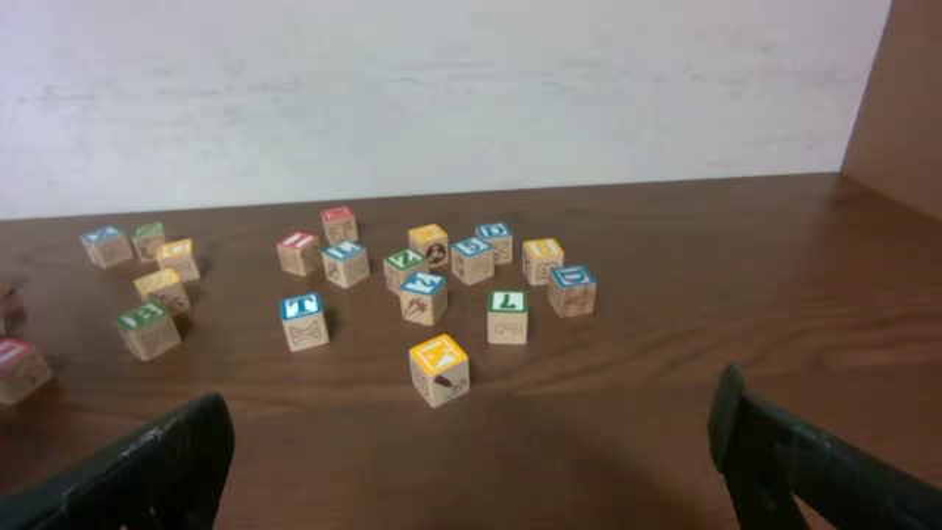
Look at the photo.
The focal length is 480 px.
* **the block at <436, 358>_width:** 4.2 centimetres
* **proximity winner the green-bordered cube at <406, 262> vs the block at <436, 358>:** The block
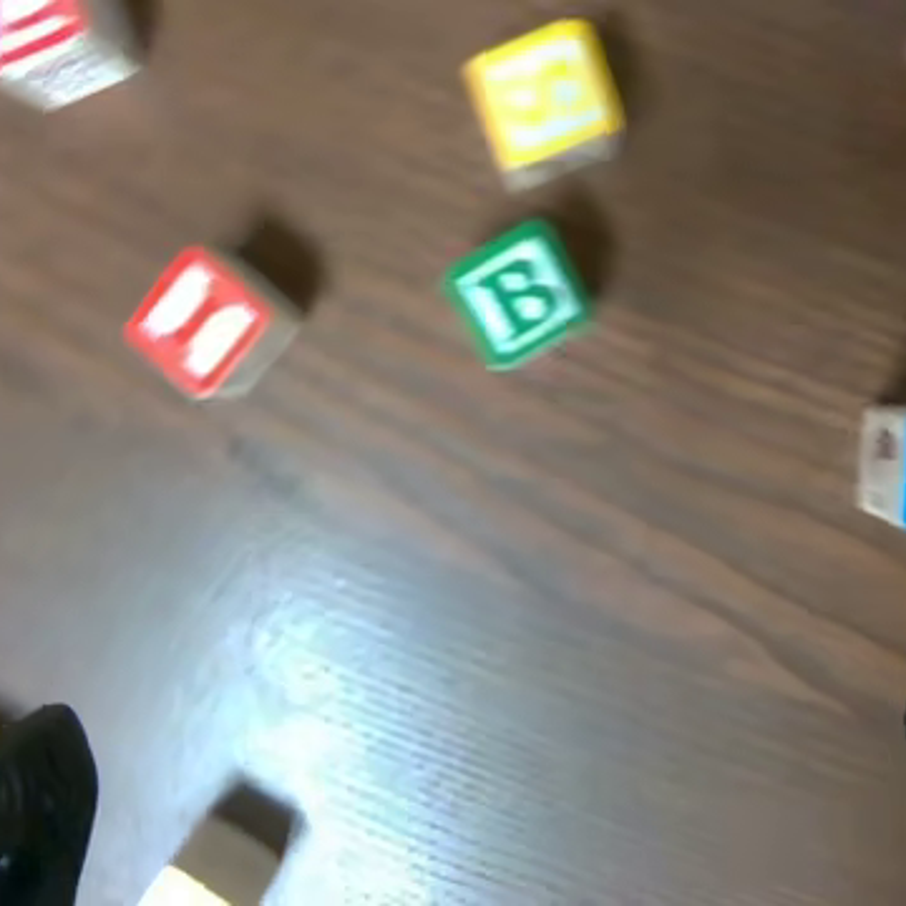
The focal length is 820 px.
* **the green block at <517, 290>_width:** 3.0 centimetres
